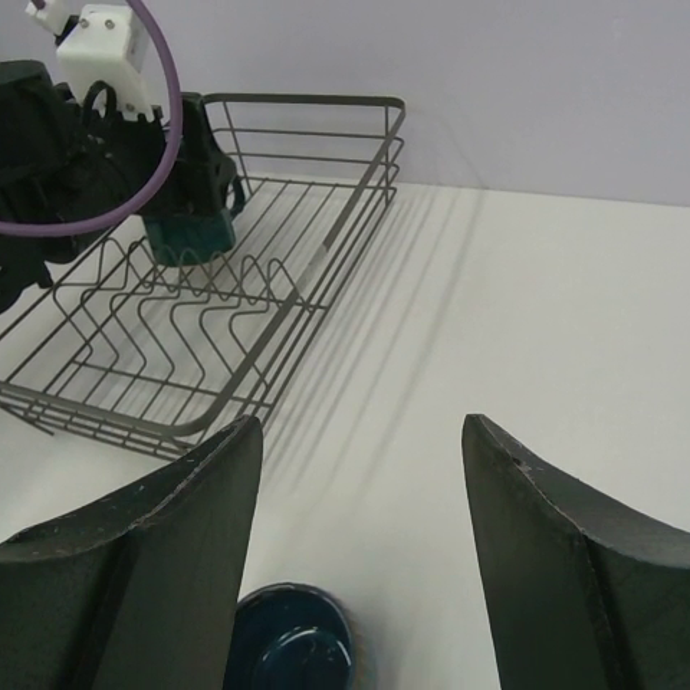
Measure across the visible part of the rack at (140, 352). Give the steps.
Real span ≈ 43.9 cm
Edge pixels: (36, 428), (403, 120)
Apparent span = √((403 - 36)² + (428 - 120)²) = 479 px
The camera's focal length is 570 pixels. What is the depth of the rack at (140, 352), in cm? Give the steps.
Distance from the camera = focal length × real span / apparent span = 570 × 43.9 / 479 = 52.2 cm
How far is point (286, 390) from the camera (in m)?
0.47
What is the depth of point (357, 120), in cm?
61.7
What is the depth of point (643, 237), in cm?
53.3
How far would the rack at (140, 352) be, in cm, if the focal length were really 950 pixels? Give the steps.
Distance from the camera = focal length × real span / apparent span = 950 × 43.9 / 479 = 87.1 cm
